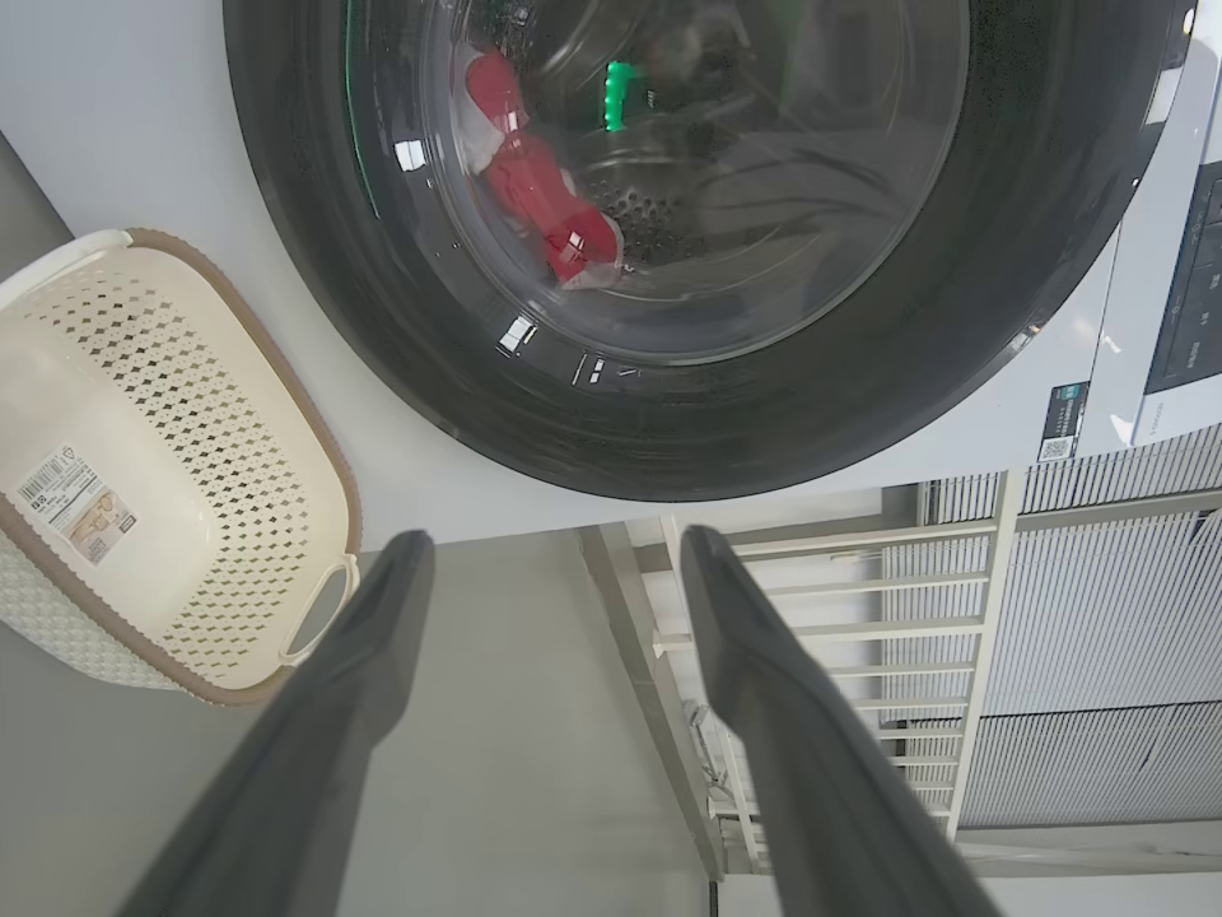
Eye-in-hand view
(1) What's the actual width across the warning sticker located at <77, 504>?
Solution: 0.047 m.
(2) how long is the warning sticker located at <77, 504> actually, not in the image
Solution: 0.076 m.
